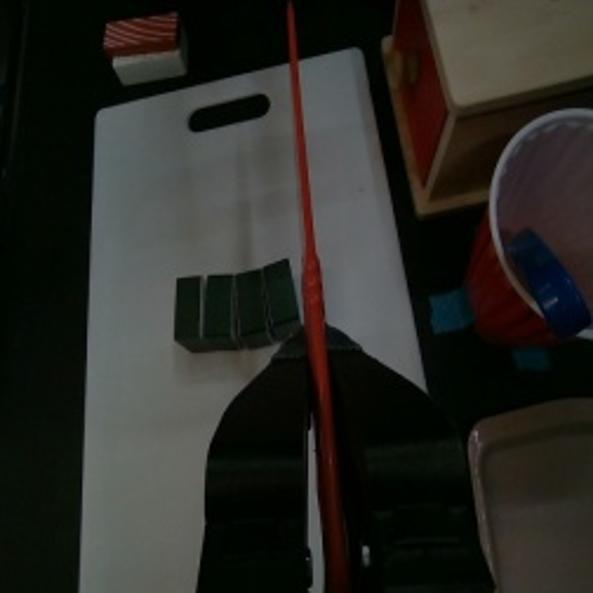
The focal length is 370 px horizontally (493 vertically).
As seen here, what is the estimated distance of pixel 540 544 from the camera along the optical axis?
24.6 cm

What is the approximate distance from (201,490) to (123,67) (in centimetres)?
32.2

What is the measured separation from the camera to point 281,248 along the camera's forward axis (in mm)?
325

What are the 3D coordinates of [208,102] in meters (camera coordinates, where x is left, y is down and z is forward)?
(0.090, -0.149, 0.376)

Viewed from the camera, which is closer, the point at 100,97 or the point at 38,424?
the point at 38,424

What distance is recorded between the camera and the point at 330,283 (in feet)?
1.02

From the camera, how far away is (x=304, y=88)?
1.207ft

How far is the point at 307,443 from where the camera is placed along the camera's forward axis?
81mm

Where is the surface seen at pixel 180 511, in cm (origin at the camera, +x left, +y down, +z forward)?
(8.8, 12.2, 27.6)

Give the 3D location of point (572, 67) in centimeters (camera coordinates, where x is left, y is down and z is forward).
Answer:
(-16.2, -10.1, 21.5)

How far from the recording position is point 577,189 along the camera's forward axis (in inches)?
9.24

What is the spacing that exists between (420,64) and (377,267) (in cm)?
12.0

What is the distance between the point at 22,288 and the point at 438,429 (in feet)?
1.29

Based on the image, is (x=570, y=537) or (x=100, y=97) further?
(x=100, y=97)

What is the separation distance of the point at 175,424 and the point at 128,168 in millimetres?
200

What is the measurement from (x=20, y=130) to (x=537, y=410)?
52.7 centimetres

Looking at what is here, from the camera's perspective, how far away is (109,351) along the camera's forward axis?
0.32 m

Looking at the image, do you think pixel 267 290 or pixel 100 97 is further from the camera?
pixel 100 97

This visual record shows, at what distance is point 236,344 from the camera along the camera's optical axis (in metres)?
0.29

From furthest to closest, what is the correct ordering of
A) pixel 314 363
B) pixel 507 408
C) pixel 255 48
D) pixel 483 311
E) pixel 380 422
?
1. pixel 255 48
2. pixel 507 408
3. pixel 483 311
4. pixel 314 363
5. pixel 380 422

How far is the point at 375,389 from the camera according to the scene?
3.58 inches

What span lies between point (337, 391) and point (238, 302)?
0.19 meters

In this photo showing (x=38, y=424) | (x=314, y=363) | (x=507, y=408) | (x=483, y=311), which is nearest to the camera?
(x=314, y=363)
